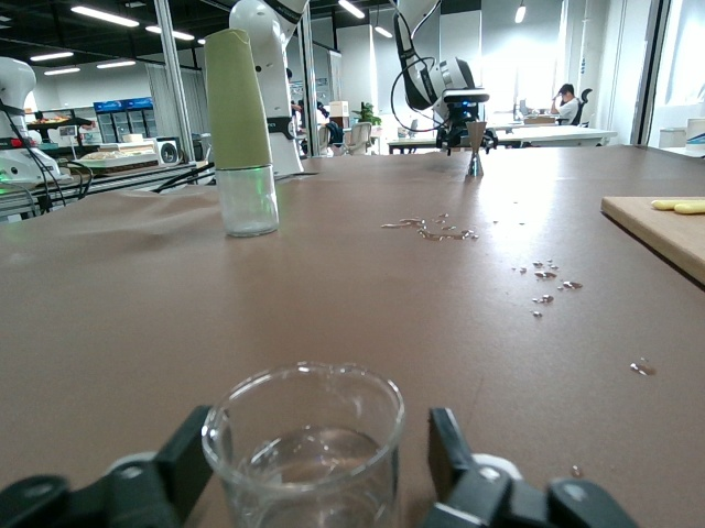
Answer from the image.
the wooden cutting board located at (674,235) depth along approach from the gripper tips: 20.9 cm
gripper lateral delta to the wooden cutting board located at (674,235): right: 29.0 cm
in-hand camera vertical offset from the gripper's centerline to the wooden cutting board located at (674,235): up: 6.2 cm
